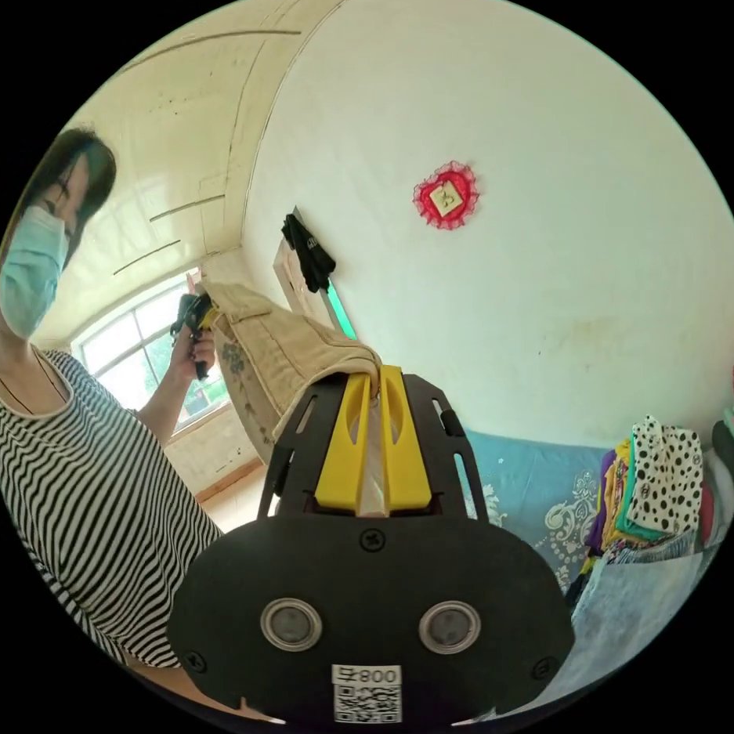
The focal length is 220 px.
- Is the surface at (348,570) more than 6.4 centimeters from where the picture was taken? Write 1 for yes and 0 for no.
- 0
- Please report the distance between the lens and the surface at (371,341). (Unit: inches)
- 38.7 inches
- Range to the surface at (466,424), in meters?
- 0.767 meters
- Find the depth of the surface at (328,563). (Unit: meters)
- 0.038 meters
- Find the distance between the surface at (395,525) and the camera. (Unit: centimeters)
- 4.7 centimeters
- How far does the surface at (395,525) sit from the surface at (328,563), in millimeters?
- 19 millimeters
